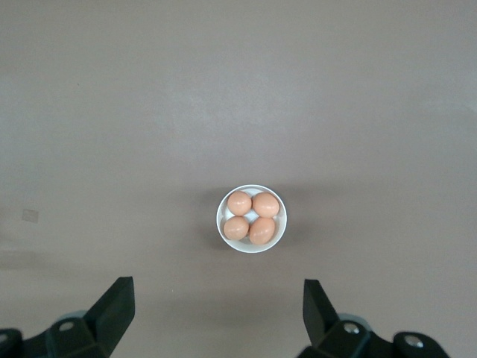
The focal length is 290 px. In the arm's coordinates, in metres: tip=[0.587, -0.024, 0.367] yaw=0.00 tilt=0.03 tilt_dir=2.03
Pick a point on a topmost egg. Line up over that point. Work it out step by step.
Topmost egg: pixel (239, 203)
Spot straight below the gripper: (234, 198)
Error right in the picture: about 0.009 m
Error up in the picture: about -0.008 m
Picture right, in the arm's axes = (cos(yaw), sin(yaw)) = (cos(0.00), sin(0.00)) = (1.000, 0.000)
Picture up, in the arm's axes = (-sin(yaw), cos(yaw)) = (0.000, 1.000)
Move = error right * picture right + error up * picture up = 0.009 * (1.000, 0.000) + (-0.008) * (0.000, 1.000) = (0.009, -0.008) m
New position = tip + move = (0.587, -0.024) + (0.009, -0.008) = (0.596, -0.032) m
Length of the move = sqrt(0.009^2 + (-0.008)^2) = 0.012 m
Lined up before the move (within 0.02 m)? 0.012 < 0.02, so yes
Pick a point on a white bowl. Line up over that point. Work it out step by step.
White bowl: pixel (242, 245)
Spot straight below the gripper: (234, 198)
Error right in the picture: about 0.012 m
Error up in the picture: about -0.087 m
Picture right, in the arm's axes = (cos(yaw), sin(yaw)) = (cos(0.00), sin(0.00)) = (1.000, 0.000)
Picture up, in the arm's axes = (-sin(yaw), cos(yaw)) = (0.000, 1.000)
Move = error right * picture right + error up * picture up = 0.012 * (1.000, 0.000) + (-0.087) * (0.000, 1.000) = (0.012, -0.087) m
New position = tip + move = (0.587, -0.024) + (0.012, -0.087) = (0.599, -0.111) m
Length of the move = sqrt(0.012^2 + (-0.087)^2) = 0.088 m
Lined up before the move (within 0.02 m)? 0.088 >= 0.02, so no
